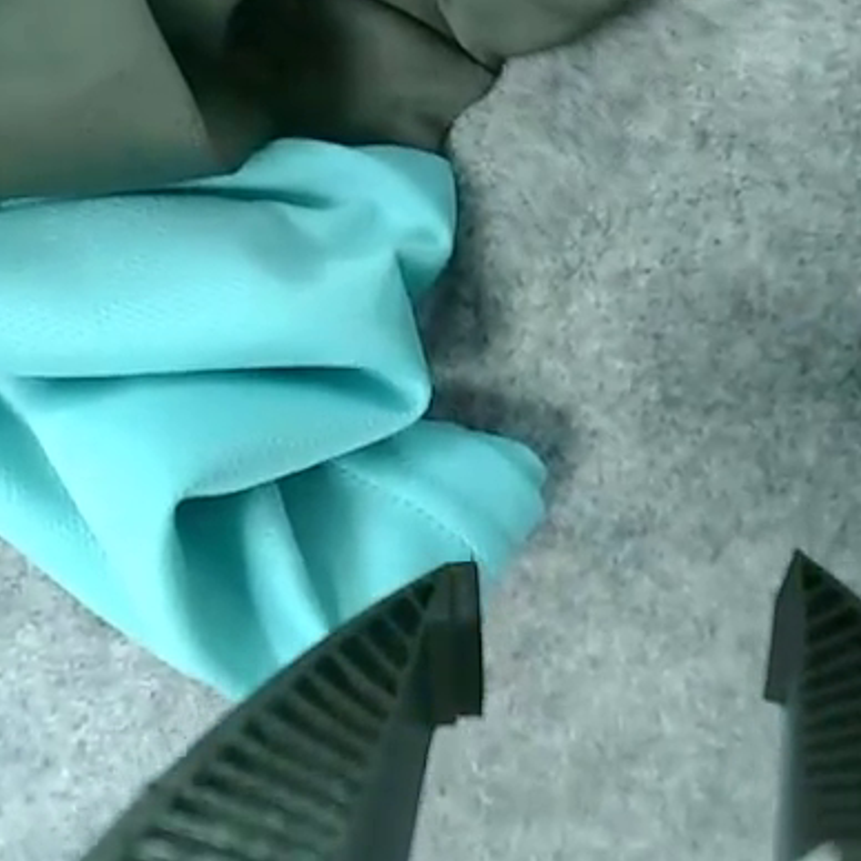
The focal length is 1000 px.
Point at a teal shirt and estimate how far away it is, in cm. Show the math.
Location: (165, 387)
Edges: (136, 197), (221, 689)
Apparent size = √((221 − 136)² + (689 − 197)²) = 499 px
Real size ≈ 8.1 cm
Depth = focal length × real size / apparent size = 1000 × 8.1 / 499 = 16.2 cm
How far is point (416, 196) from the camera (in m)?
0.184
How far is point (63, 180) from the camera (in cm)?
15.7
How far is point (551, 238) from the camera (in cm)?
20.0
